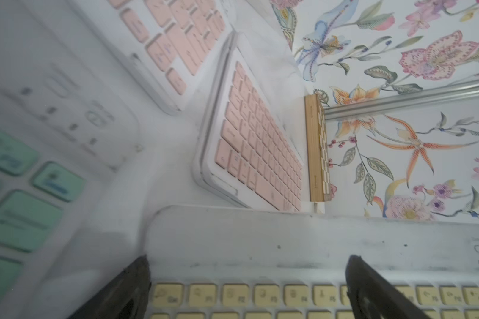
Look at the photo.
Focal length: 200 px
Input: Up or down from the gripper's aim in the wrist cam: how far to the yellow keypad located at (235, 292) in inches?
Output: Down 0.6 inches
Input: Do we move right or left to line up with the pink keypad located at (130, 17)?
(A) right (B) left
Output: (B) left
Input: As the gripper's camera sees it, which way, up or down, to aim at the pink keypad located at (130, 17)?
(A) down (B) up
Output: (B) up
